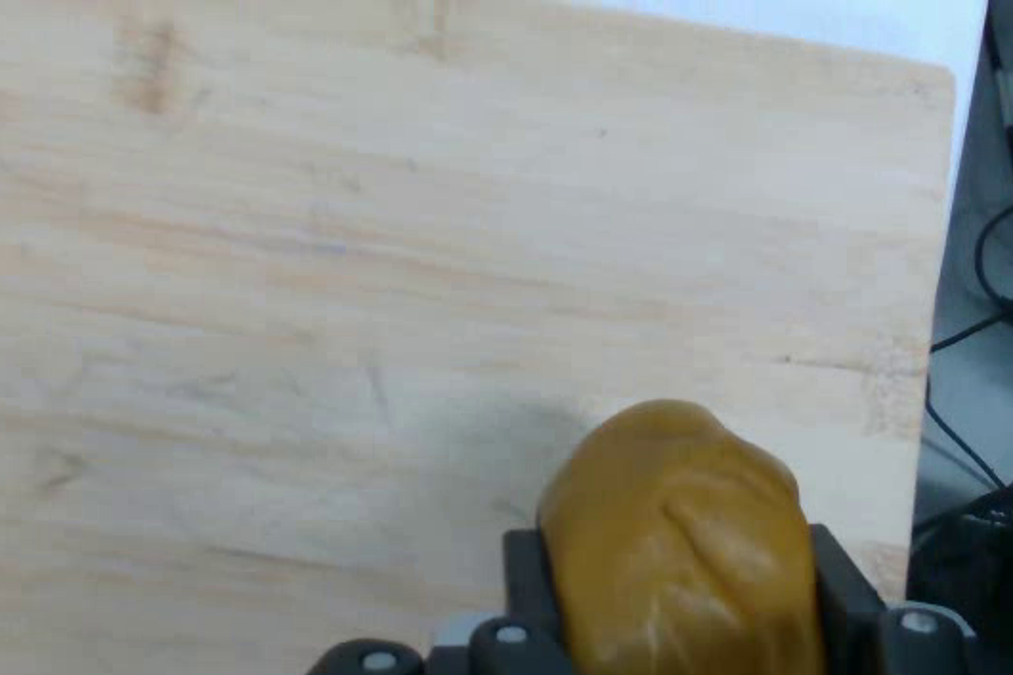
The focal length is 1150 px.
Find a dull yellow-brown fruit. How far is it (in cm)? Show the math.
Pixel: (673, 524)
Opposite edges: (560, 603), (813, 574)
Size in the image = √((813 − 560)² + (603 − 574)²) = 255 px
Real size ≈ 3.7 cm
Distance = focal length × real size / size in the image = 1150 × 3.7 / 255 = 16.7 cm
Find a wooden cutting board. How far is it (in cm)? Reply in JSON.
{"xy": [260, 295], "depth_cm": 26.7}
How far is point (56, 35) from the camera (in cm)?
27.5
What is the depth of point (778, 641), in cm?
16.6
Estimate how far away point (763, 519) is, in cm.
17.5
